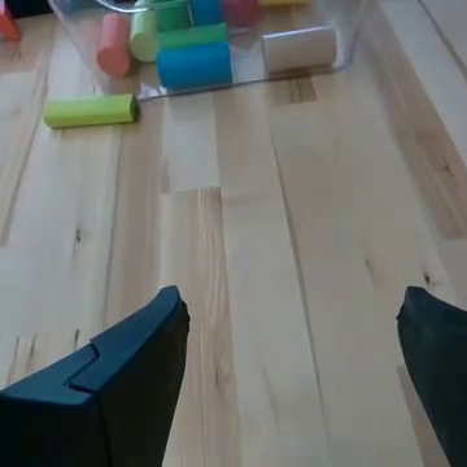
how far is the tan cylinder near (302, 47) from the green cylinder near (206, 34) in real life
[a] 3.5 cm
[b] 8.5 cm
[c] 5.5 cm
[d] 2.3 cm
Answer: [b]
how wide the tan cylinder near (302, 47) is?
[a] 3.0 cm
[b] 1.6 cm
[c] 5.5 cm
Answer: [a]
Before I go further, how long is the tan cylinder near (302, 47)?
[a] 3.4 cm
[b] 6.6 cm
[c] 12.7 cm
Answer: [b]
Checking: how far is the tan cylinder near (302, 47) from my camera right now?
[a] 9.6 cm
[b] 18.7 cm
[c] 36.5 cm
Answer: [c]
